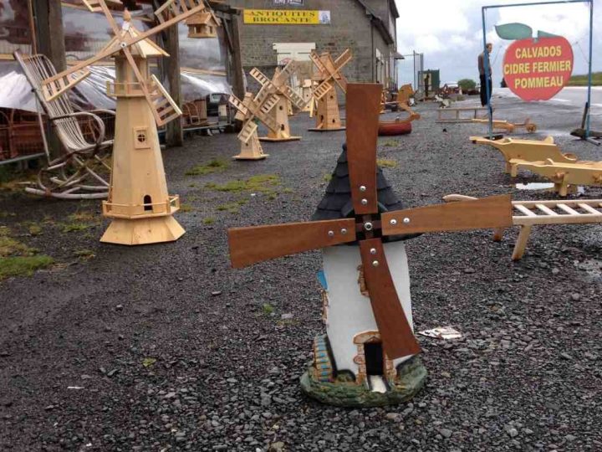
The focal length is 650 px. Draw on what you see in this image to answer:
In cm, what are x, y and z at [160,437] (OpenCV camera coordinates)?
(-62, 93, 288)

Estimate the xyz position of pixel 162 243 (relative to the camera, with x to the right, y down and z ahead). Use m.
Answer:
(-1.28, 0.16, 6.08)

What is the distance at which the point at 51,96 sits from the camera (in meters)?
6.16

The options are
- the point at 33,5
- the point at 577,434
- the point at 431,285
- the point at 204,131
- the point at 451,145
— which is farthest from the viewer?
the point at 204,131

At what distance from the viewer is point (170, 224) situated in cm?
623

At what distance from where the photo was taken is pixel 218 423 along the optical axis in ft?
9.73

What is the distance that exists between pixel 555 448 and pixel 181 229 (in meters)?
4.40

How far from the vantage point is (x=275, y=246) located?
9.09 feet

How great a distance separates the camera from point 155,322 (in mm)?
4203

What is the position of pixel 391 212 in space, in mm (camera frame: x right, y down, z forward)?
(382, -58, 2758)

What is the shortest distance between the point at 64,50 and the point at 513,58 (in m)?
6.84

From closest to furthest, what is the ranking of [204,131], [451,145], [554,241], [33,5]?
[554,241]
[33,5]
[451,145]
[204,131]

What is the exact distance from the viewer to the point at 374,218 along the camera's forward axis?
9.24 feet

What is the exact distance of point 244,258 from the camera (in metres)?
2.75

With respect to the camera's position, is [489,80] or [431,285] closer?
[431,285]

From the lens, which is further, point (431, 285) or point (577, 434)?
point (431, 285)

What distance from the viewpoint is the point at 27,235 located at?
6.52 metres

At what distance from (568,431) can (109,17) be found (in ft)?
16.4

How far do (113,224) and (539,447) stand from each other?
4.56m

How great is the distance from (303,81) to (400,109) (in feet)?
12.9

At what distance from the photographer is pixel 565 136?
42.5 feet

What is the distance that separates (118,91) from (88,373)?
3.09 metres
